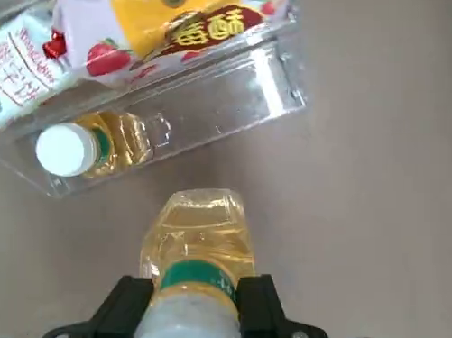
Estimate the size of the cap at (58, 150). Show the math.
True size ≈ 4.5 cm
Edge pixels: (35, 150), (97, 150)
Apparent size = 97 - 35 = 62 px
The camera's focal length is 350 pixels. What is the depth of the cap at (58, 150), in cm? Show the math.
Depth = focal length * true size / apparent size = 350 * 4.5 / 62 = 25.4 cm
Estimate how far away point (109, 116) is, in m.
0.329
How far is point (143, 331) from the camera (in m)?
0.102
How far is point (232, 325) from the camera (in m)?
0.106
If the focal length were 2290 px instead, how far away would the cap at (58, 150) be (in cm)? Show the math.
Depth = focal length * true size / apparent size = 2290 * 4.5 / 62 = 166.2 cm
